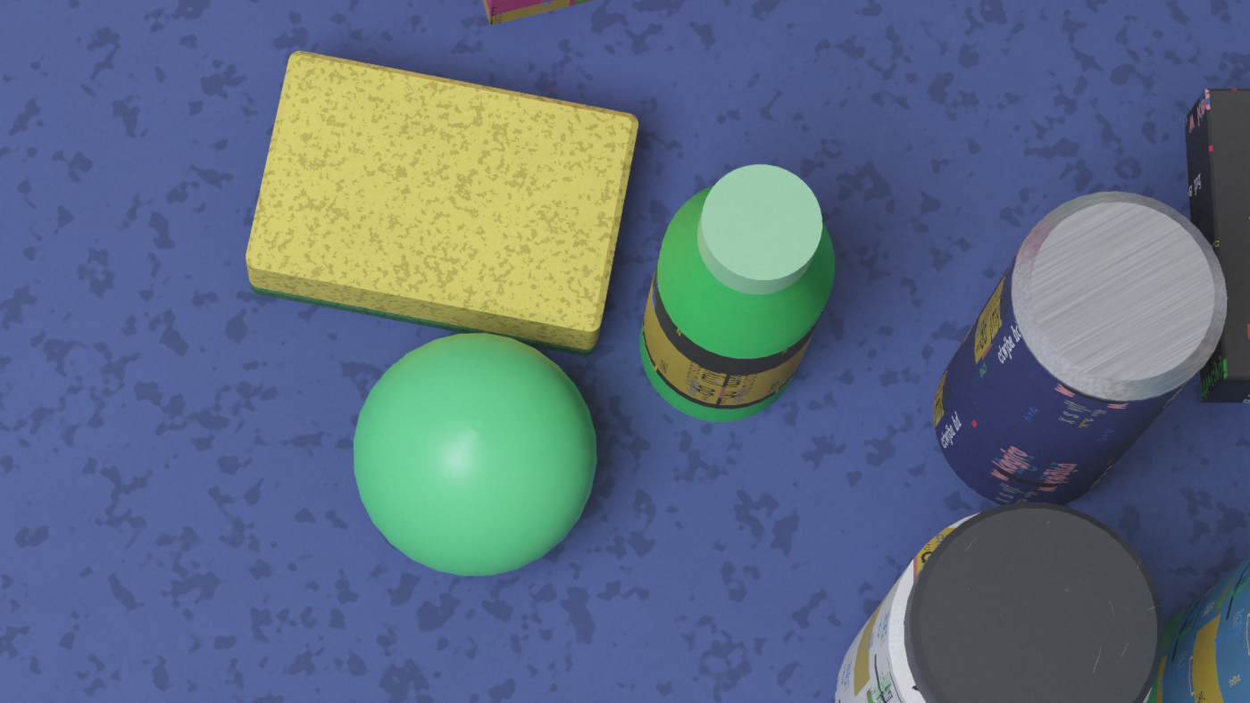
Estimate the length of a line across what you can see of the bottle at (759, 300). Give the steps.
True span ≈ 4.4 cm
Opposite edges: (657, 264), (818, 321)
Span in pixels = √((818 - 657)² + (321 - 264)²) = 171 px
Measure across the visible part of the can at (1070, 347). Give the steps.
True span ≈ 5.1 cm
Opposite edges: (992, 294), (1162, 410)
Span in pixels = √((1162 - 992)² + (410 - 294)²) = 206 px
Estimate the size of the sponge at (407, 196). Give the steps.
True span ≈ 9.8 cm
Opposite edges: (265, 169), (616, 236)
Span in pixels = √((616 - 265)² + (236 - 169)²) = 357 px
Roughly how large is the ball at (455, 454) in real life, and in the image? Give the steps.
True span ≈ 6.4 cm
Opposite edges: (354, 454), (595, 454)
Span in pixels = 595 - 354 = 241 px
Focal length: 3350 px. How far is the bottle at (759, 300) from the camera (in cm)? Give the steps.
Depth = focal length · true span / span in pixels = 3350 · 4.4 / 171 = 86.2 cm
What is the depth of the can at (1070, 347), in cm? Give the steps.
Depth = focal length · true span / span in pixels = 3350 · 5.1 / 206 = 82.9 cm
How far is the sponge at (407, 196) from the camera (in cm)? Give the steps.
Depth = focal length · true span / span in pixels = 3350 · 9.8 / 357 = 92.0 cm
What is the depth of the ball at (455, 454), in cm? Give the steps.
Depth = focal length · true span / span in pixels = 3350 · 6.4 / 241 = 89.0 cm
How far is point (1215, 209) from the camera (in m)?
0.932
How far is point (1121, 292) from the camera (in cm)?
81.2
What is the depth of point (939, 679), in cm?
78.7
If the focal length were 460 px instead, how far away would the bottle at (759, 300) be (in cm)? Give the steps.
Depth = focal length · true span / span in pixels = 460 · 4.4 / 171 = 11.8 cm
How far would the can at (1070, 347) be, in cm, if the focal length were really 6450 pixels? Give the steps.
Depth = focal length · true span / span in pixels = 6450 · 5.1 / 206 = 159.7 cm
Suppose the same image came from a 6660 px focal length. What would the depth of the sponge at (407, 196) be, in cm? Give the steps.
Depth = focal length · true span / span in pixels = 6660 · 9.8 / 357 = 182.8 cm
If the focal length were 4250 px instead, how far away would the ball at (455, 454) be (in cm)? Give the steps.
Depth = focal length · true span / span in pixels = 4250 · 6.4 / 241 = 112.9 cm
